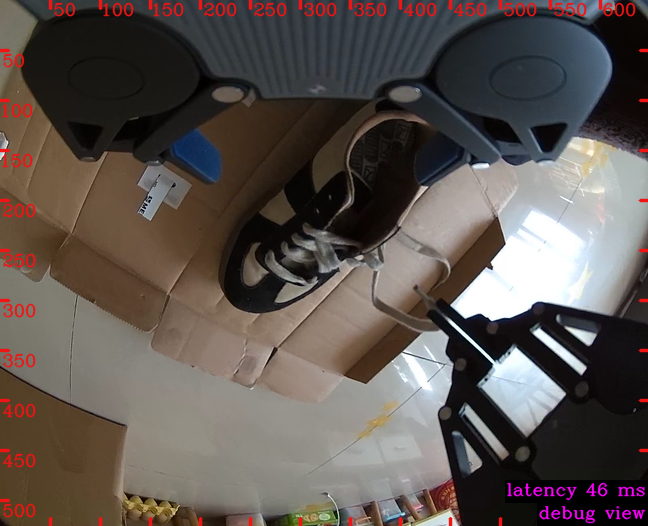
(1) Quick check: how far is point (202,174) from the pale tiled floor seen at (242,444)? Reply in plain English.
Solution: The pale tiled floor seen at (242,444) lies at a distance from point (202,174) of about 56.9 centimeters.
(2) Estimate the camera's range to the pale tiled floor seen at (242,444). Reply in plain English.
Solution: Along the camera's viewing axis, the pale tiled floor seen at (242,444) is 50.3 centimeters out.
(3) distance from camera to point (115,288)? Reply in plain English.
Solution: The distance between the lens and point (115,288) is 24.5 centimeters.
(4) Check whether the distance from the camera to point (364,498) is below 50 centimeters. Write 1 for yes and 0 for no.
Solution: 0
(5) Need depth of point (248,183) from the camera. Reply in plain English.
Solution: In camera coordinates, point (248,183) has a depth of 26.9 centimeters.
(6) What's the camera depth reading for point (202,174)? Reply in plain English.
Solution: The camera is separated from point (202,174) by 12.3 centimeters.
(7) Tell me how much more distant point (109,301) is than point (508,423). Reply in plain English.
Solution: With point (508,423) set to zero depth, point (109,301) sits at 12.8 centimeters.
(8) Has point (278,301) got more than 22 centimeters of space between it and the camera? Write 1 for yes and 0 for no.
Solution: 1
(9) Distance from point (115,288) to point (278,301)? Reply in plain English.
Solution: The distance separating point (278,301) and point (115,288) is roughly 16.4 centimeters.
